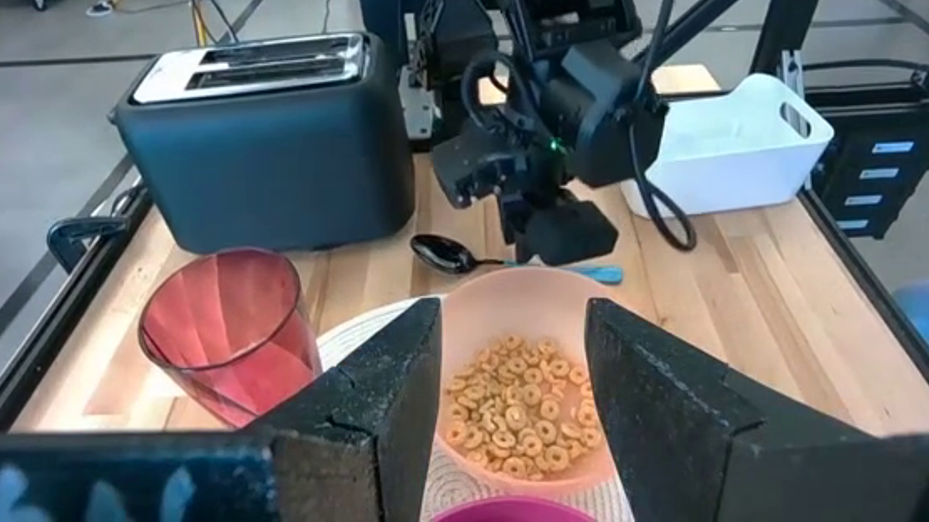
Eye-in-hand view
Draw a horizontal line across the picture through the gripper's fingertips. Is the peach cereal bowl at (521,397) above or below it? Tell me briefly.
In the picture, the peach cereal bowl at (521,397) is below the gripper's fingertips.
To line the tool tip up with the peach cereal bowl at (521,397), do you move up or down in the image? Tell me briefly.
It's down.
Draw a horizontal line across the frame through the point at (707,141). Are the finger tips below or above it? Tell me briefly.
The finger tips appear below the point at (707,141) in the frame.
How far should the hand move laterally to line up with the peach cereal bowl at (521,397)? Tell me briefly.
My estimate is 3.2 centimeters to the right.
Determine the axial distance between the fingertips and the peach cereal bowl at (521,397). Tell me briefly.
25.3 centimeters in the pointing direction.
